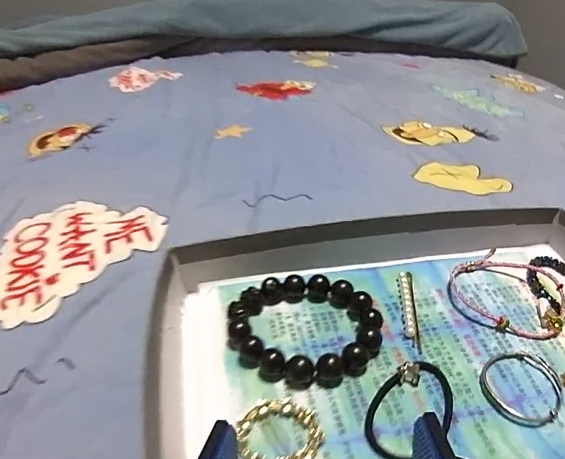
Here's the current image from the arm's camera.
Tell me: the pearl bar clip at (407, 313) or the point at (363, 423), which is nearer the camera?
The point at (363, 423).
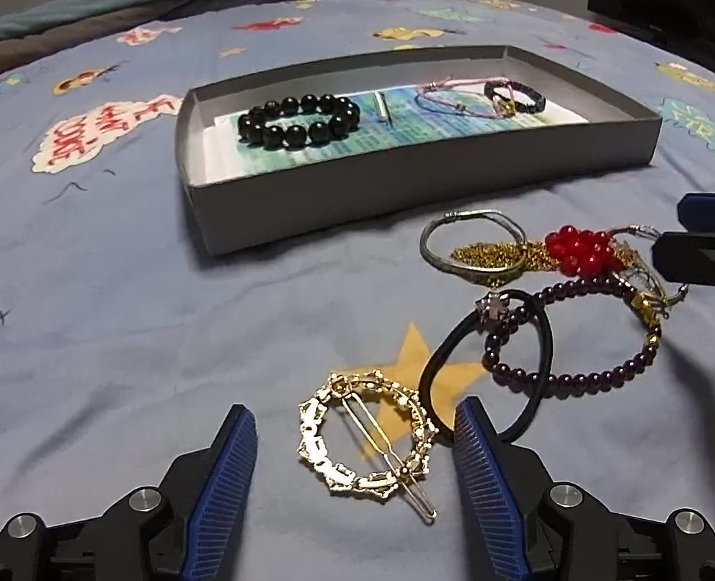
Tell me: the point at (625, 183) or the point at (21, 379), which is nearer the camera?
The point at (21, 379).
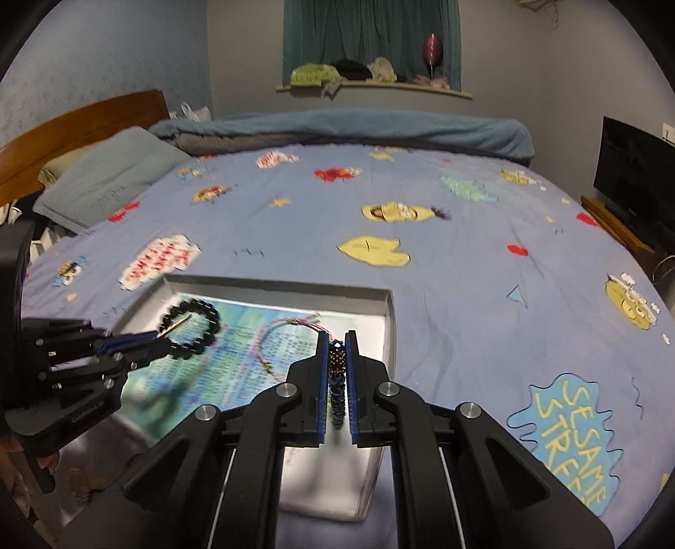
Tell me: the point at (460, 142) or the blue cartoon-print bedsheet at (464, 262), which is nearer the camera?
The blue cartoon-print bedsheet at (464, 262).
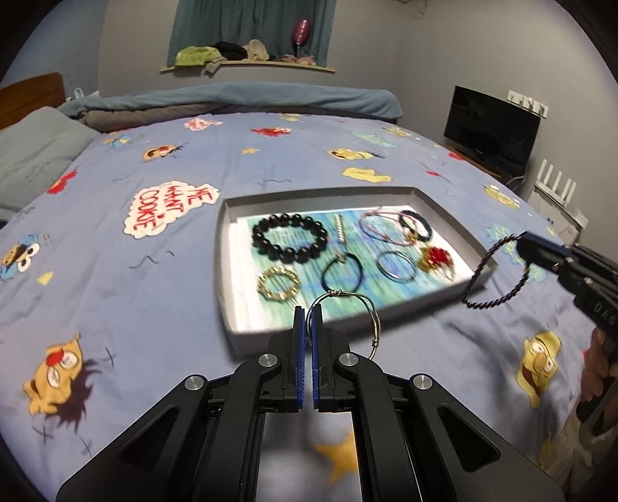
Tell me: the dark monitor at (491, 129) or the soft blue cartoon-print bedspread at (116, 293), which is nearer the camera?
The soft blue cartoon-print bedspread.
